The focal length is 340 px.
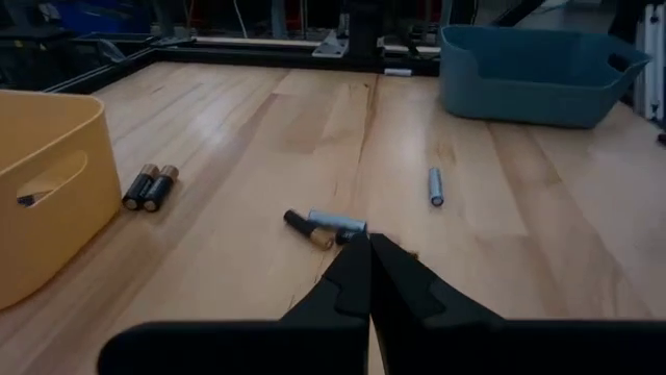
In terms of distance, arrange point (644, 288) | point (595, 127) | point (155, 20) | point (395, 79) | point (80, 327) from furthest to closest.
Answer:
point (155, 20)
point (395, 79)
point (595, 127)
point (644, 288)
point (80, 327)

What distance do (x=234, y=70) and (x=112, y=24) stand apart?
9.535ft

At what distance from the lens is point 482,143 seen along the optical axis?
1.167 ft

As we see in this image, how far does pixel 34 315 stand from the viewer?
0.186m

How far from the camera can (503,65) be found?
0.462m

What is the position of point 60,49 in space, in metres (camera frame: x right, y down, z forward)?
(-1.666, -0.856, 2.024)

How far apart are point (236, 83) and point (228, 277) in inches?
14.33

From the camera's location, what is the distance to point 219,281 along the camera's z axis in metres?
0.206

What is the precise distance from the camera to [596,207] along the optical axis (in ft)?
0.882

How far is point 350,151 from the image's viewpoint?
0.339 m

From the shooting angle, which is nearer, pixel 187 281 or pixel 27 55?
pixel 187 281

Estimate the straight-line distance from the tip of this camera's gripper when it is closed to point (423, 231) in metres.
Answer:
0.146

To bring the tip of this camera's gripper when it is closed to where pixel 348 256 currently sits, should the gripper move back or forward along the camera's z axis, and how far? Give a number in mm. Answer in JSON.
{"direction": "back", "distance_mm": 25}

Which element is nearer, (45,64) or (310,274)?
(310,274)

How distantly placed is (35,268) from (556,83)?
1.883ft

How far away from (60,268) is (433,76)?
509mm

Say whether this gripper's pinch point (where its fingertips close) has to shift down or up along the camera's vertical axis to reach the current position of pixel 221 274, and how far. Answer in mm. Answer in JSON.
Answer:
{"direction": "down", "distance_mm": 33}

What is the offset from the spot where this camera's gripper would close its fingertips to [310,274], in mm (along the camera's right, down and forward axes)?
(-26, 33, 102)

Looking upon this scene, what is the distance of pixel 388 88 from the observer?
48.5 cm

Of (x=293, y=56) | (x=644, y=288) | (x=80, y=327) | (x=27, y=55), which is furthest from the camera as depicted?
(x=27, y=55)

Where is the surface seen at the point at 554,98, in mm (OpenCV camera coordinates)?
(235, -99, 358)

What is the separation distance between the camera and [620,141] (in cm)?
36.2

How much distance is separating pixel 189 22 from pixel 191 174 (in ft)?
11.578

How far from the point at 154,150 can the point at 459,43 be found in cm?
40.1

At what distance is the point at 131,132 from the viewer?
36.6 cm

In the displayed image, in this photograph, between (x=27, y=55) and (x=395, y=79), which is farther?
(x=27, y=55)

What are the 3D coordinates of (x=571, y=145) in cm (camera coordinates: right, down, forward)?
(25.0, -4.8, 35.3)
